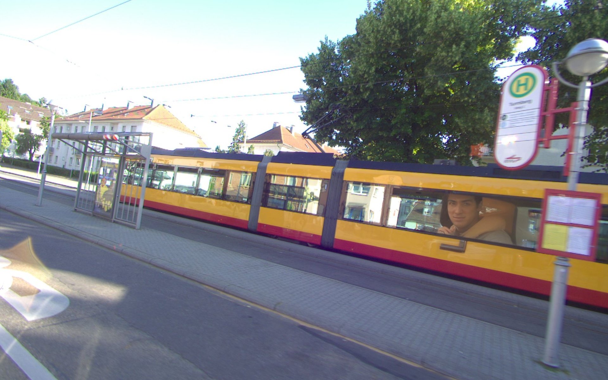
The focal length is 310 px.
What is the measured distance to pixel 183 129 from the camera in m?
53.6

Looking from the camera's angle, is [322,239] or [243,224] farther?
[243,224]

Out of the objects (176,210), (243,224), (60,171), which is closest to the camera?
(243,224)

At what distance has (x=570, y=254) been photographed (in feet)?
11.8

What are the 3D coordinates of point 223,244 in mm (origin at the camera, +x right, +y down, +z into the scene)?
(-2450, 1340, 9377)

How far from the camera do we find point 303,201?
574 inches

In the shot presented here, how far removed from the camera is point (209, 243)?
926 cm

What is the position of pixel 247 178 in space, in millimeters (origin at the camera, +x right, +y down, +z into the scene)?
(-2989, -1010, 16142)

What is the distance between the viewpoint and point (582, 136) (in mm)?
3649

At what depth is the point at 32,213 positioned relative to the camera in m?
9.62

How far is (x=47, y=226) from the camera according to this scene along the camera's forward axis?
8.37m

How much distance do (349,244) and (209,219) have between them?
6755 mm

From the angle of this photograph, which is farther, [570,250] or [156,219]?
[156,219]

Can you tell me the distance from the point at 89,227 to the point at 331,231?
7155mm

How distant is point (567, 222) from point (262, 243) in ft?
27.1

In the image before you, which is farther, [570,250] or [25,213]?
[25,213]

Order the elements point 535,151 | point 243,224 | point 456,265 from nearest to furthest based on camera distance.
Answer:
point 535,151
point 456,265
point 243,224

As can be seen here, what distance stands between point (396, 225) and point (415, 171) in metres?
1.71

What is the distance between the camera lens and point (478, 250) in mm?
8466

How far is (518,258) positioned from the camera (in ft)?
26.2

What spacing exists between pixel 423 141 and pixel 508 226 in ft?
24.4

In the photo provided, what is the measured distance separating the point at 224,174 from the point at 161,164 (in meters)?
3.16

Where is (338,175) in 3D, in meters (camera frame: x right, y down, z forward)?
(1.16, -0.76, 10.96)
